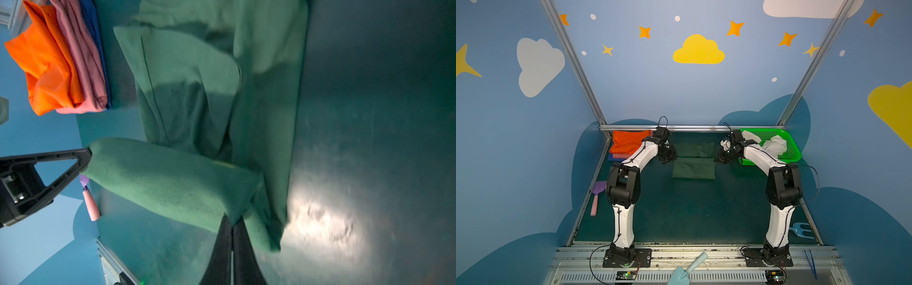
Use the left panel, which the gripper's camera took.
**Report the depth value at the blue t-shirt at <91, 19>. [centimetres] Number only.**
31.9

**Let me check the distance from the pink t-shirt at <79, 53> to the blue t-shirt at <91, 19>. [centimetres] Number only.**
7.6

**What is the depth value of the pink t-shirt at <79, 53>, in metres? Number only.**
0.301

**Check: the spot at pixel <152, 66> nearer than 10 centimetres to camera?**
No.

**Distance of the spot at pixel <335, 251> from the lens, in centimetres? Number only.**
14.8

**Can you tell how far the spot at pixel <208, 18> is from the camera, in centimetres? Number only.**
16.7

